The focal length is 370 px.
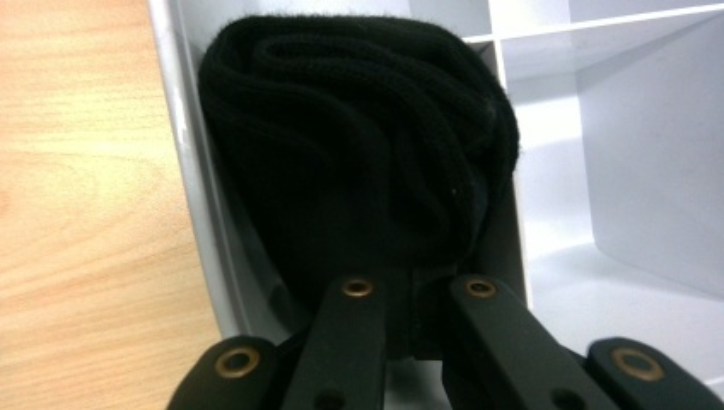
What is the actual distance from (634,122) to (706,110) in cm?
2.2

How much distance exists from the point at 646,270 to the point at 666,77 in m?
0.062

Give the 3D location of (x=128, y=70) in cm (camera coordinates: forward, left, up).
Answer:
(12.3, 7.8, 4.5)

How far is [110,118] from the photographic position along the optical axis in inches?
4.87

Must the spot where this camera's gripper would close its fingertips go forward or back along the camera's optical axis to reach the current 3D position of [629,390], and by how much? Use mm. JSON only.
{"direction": "back", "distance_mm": 65}

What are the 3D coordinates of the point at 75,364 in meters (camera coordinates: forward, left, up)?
(0.130, 0.101, -0.056)

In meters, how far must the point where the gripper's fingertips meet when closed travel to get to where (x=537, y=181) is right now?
0.067

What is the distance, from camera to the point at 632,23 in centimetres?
8.5

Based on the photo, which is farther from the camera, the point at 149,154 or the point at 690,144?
the point at 149,154

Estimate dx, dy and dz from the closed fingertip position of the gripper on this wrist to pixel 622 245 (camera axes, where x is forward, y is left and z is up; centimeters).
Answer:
(1.8, -8.4, -0.7)

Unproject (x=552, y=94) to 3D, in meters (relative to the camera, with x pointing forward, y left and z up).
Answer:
(0.140, -0.072, 0.042)

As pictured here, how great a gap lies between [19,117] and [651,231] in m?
0.209

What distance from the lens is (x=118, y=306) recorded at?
13.0 centimetres

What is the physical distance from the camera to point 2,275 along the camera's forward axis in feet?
0.407

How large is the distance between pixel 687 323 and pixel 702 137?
5.0 cm

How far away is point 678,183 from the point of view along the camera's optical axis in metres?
0.108

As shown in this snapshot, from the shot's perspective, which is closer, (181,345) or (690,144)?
(690,144)

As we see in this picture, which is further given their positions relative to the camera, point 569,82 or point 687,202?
point 569,82

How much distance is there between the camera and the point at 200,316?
13.3 centimetres

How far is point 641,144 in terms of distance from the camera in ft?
0.387

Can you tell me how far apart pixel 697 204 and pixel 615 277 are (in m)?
0.034

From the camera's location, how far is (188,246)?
0.131 metres

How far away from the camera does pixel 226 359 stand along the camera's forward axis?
0.183ft

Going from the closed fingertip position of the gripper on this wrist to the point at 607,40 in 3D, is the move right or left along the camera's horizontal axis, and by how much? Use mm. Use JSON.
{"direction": "right", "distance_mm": 55}

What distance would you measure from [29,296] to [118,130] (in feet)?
0.211
